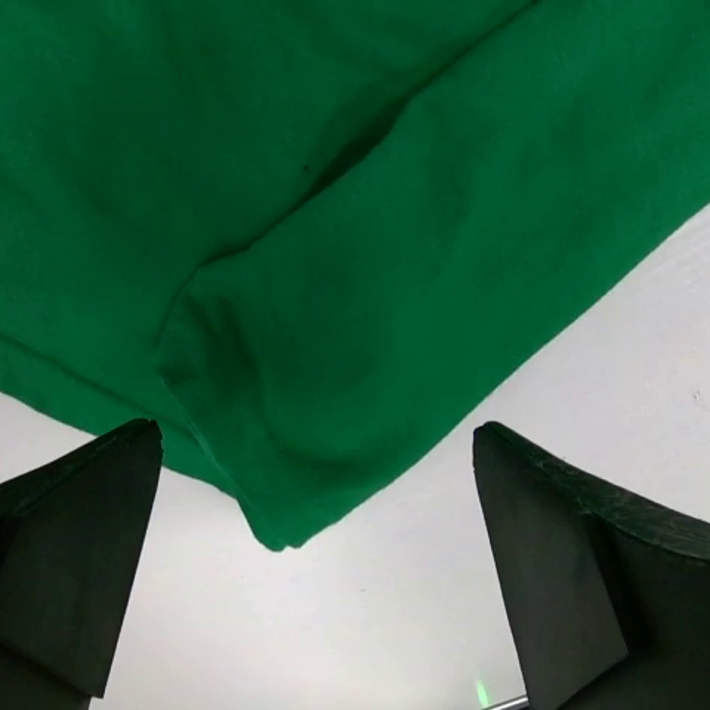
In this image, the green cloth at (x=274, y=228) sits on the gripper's left.
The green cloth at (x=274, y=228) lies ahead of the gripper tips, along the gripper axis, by 0.05 metres.
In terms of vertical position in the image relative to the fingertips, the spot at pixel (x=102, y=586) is further down.
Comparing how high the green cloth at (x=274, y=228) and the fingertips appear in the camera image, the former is higher.
